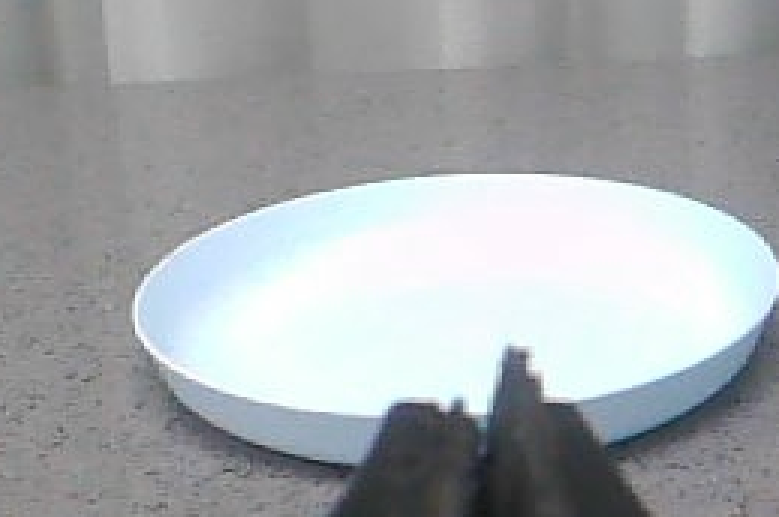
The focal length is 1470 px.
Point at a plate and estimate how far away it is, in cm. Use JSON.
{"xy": [323, 311], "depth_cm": 45.6}
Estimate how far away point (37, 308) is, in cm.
47.1
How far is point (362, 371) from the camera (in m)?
0.413
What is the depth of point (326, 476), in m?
0.357
